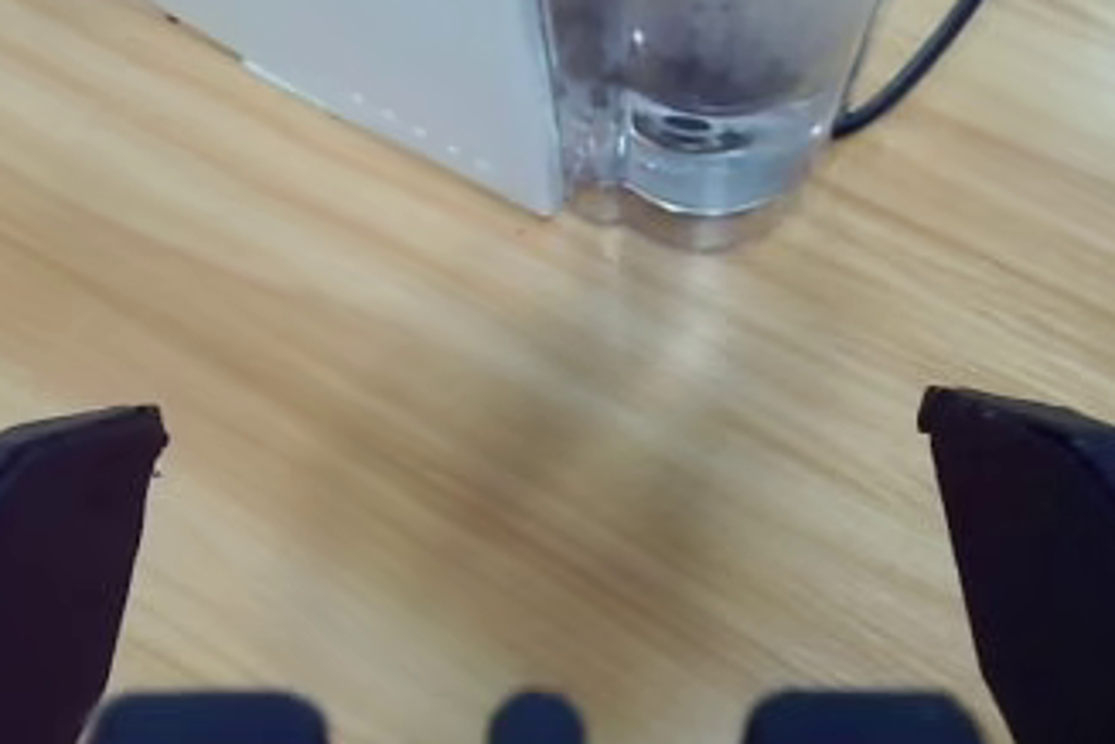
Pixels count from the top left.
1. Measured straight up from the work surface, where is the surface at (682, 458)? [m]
around 0.000 meters
